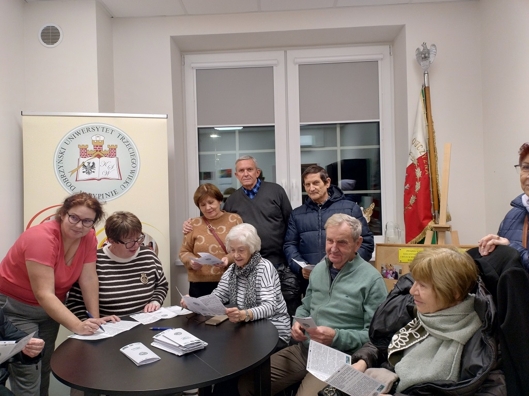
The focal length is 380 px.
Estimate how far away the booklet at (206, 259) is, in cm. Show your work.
Opposite edges: (192, 259), (223, 262)
Physical size ≈ 18.8 cm
Size in pixels = √((223 − 192)² + (262 − 259)²) = 31 px
Distance from the camera = focal length × physical size ÷ size in pixels = 380 × 18.8 ÷ 31 = 230.5 cm
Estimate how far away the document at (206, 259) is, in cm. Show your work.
Opposite edges: (192, 259), (223, 262)
Physical size ≈ 18.8 cm
Size in pixels = √((223 − 192)² + (262 − 259)²) = 31 px
Distance from the camera = focal length × physical size ÷ size in pixels = 380 × 18.8 ÷ 31 = 230.5 cm
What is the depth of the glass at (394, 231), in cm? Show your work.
Opposite edges: (392, 221), (392, 243)
Physical size ≈ 17.6 cm
Size in pixels = 243 − 221 = 22 px
Distance from the camera = focal length × physical size ÷ size in pixels = 380 × 17.6 ÷ 22 = 304.0 cm
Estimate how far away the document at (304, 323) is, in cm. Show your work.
Opposite edges: (292, 316), (317, 327)
Physical size ≈ 12.5 cm
Size in pixels = √((317 − 292)² + (327 − 316)²) = 27 px
Distance from the camera = focal length × physical size ÷ size in pixels = 380 × 12.5 ÷ 27 = 175.9 cm
